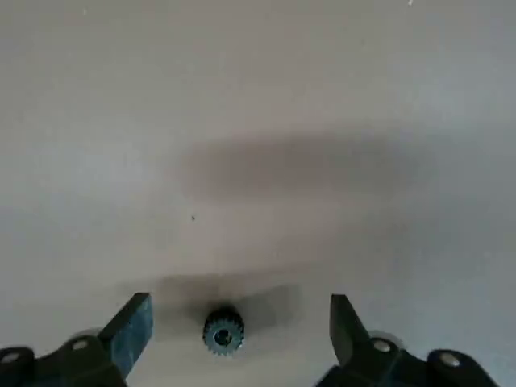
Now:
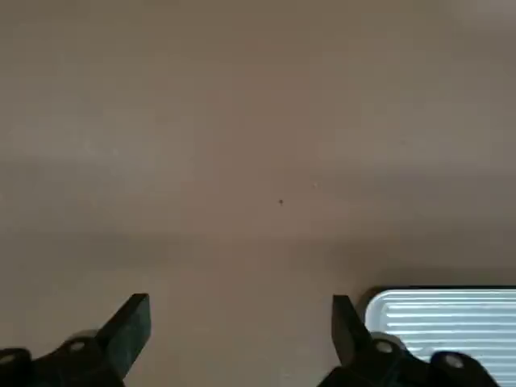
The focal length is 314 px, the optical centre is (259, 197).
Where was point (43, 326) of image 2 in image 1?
[305, 367]
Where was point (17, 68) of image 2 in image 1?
out of view
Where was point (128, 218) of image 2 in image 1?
[443, 126]
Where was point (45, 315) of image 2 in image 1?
[306, 347]
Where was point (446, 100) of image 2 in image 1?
out of view
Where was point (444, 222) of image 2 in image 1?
out of view
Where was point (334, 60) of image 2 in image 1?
out of view
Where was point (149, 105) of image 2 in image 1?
out of view
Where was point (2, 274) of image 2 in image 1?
[216, 285]
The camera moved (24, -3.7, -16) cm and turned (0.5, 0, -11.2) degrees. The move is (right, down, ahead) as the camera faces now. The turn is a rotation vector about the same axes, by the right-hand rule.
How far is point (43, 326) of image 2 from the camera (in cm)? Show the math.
Match in image 1: (305, 367)
Lens distortion: small
Without the rotation = (305, 367) rotated by (-0.5, 0, 11.2) degrees = (271, 376)
Shift in x = 271 - 43 = 228 px
Pixels from centre = 271 - 259 = 12 px
Depth = (focal length * move right - pixels from centre * move ahead) / shift = (314 * 24 - 12 * (-16)) / 228 = (7536 - (-192)) / 228 = 7728 / 228 = 33.9 cm
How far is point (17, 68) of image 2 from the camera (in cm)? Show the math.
Match in image 1: out of view, so can't triangulate
Depth: about 30.9 cm
